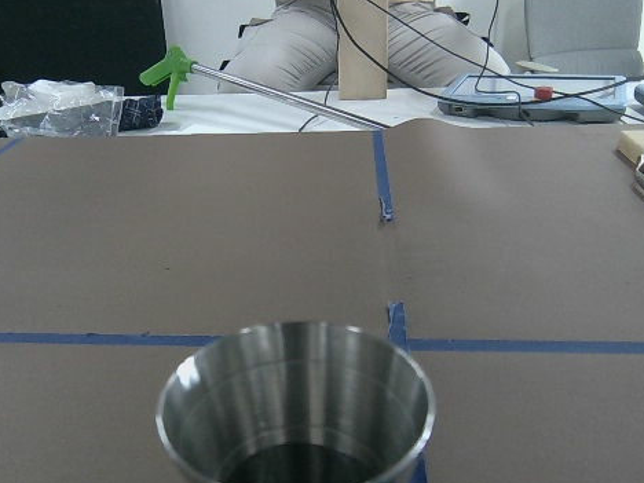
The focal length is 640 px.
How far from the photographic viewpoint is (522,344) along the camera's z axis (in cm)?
32.6

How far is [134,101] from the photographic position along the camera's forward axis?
1.100 metres

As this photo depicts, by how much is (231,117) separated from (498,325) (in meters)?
0.918

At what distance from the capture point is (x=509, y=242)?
17.08 inches

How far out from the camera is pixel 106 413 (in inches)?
11.16

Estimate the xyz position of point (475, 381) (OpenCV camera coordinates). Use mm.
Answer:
(71, 65, 300)

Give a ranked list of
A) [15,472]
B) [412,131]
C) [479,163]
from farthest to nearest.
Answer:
[412,131], [479,163], [15,472]

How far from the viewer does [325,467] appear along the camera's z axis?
0.435ft

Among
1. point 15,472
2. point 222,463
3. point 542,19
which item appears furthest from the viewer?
point 542,19

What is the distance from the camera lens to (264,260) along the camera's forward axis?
16.46 inches

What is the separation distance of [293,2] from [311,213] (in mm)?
1307

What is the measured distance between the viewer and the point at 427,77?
1475mm

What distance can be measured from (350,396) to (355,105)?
1149 mm

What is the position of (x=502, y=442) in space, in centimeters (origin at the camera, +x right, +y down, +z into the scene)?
(7.4, 8.2, 26.4)

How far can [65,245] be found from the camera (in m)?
0.449

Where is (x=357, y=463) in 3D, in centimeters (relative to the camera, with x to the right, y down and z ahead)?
(0.7, 4.5, 13.0)

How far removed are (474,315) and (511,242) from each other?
10.1 cm

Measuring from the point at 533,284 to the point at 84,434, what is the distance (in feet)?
0.852

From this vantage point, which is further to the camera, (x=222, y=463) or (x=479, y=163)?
(x=479, y=163)

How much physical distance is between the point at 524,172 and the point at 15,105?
76.5cm

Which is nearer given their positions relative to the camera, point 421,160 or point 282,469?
point 282,469

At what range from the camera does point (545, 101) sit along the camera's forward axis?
107.0 centimetres
